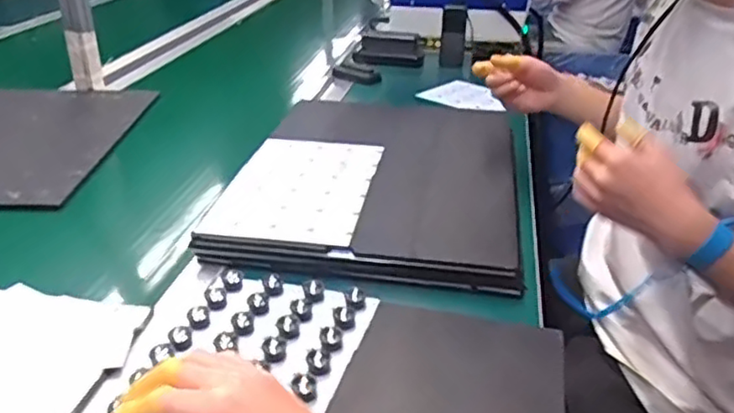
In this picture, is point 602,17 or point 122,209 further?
point 602,17

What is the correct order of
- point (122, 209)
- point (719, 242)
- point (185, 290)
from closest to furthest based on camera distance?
point (719, 242)
point (185, 290)
point (122, 209)

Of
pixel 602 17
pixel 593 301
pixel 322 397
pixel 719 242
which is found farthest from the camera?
pixel 602 17

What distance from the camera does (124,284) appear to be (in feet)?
4.426

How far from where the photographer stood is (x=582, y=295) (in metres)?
0.935

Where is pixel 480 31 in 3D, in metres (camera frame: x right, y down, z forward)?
(0.264, -0.406, 1.538)

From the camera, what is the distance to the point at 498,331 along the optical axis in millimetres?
652

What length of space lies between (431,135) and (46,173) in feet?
1.818

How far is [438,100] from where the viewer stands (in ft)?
4.046

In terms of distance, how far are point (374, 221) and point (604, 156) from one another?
10.34 inches

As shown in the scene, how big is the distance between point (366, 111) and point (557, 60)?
1.512 meters

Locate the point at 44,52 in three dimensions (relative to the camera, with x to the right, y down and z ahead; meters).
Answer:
(-0.670, -0.320, 1.367)

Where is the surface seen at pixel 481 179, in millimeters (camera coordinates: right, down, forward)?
(157, -38, 913)

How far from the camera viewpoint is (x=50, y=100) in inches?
48.20

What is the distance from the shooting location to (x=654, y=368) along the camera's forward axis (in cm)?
79.7

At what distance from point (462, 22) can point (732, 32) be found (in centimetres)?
80.2

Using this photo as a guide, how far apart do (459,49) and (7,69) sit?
94.3 centimetres

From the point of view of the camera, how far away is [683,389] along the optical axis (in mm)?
781

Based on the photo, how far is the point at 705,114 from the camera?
677mm

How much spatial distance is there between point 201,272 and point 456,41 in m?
0.902

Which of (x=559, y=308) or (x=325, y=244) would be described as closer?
(x=325, y=244)

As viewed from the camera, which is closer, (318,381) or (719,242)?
(318,381)

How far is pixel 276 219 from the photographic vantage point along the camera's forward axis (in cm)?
76.1
